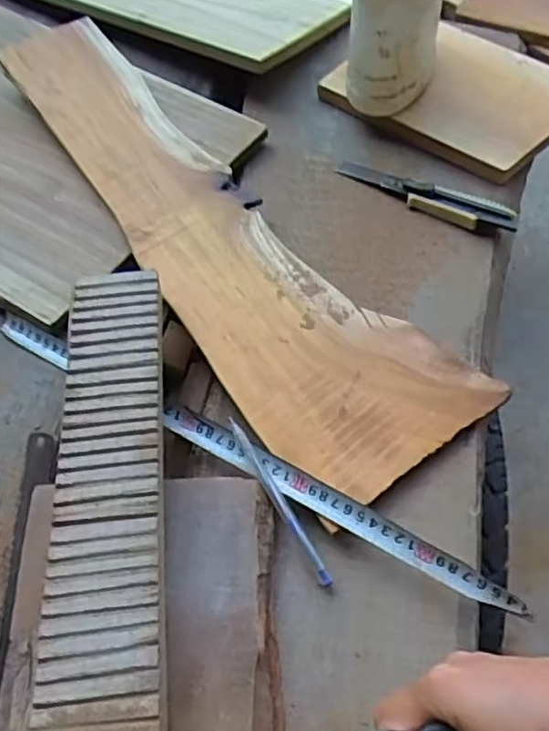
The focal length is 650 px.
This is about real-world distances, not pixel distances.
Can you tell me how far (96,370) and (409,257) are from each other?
30.3 cm

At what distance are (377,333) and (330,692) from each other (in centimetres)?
26.8

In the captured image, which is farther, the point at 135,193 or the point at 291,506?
the point at 135,193

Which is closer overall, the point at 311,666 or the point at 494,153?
the point at 311,666

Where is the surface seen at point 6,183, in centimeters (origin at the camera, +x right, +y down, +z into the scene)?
(-25.9, -17.7, 63.9)

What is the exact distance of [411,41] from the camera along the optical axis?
61.4 centimetres

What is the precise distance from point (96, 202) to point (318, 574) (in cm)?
38.9

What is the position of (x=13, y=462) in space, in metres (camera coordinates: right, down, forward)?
(-0.196, 0.073, 0.496)

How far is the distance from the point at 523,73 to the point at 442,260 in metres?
0.277

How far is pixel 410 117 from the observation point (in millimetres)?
670

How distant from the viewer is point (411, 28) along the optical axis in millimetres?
602

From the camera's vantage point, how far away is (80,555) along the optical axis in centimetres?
40.8

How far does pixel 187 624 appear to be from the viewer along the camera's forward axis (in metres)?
0.420

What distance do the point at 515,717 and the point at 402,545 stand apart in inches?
5.63

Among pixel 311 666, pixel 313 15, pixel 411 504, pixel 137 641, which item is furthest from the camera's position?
pixel 313 15

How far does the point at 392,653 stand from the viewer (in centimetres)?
43.4

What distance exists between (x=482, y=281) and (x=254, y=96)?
31.7 cm

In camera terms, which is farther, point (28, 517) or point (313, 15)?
point (313, 15)

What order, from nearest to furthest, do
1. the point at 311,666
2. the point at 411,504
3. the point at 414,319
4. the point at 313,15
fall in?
the point at 311,666, the point at 411,504, the point at 414,319, the point at 313,15

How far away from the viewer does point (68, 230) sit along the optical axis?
601mm

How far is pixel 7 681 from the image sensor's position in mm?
409

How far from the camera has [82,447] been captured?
0.444 meters

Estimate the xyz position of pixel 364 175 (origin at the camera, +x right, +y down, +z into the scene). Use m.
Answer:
(0.091, -0.191, 0.652)
